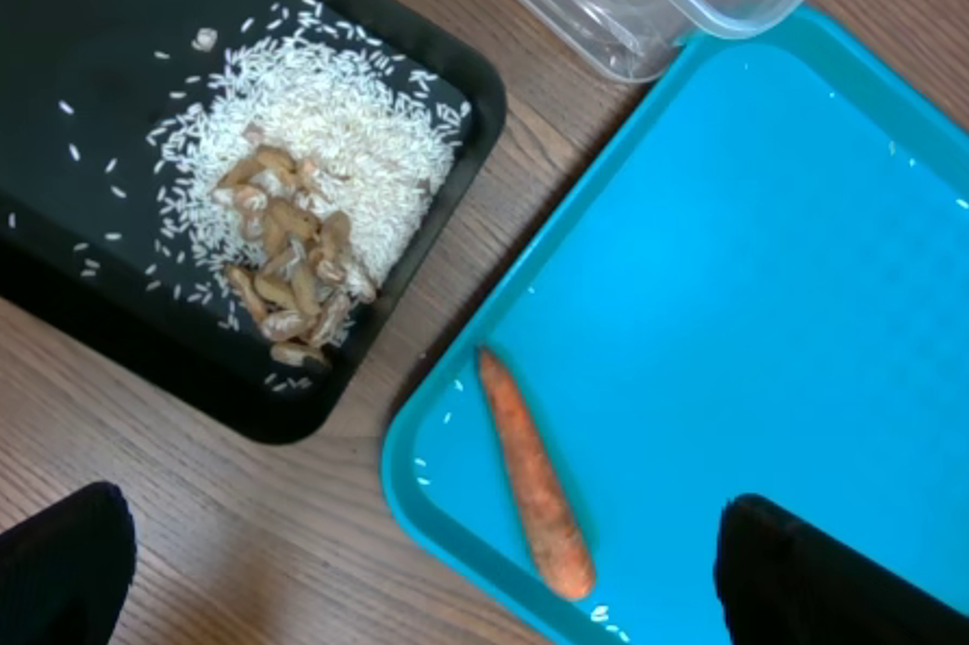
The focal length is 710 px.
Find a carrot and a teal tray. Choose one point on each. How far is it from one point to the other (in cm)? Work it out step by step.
Carrot: pixel (544, 509), depth ≈ 32.1 cm
Teal tray: pixel (800, 315), depth ≈ 33.9 cm
Gap in the image plane ≈ 15.4 cm
Depth gap = 33.9 - 32.1 = 1.8 cm
Straight-line distance = √(gap in the image plane² + depth gap²) = √(15.4² + 1.8²) = 15.5 cm
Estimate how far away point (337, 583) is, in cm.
34.9
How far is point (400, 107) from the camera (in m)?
0.319
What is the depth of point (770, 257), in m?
0.336
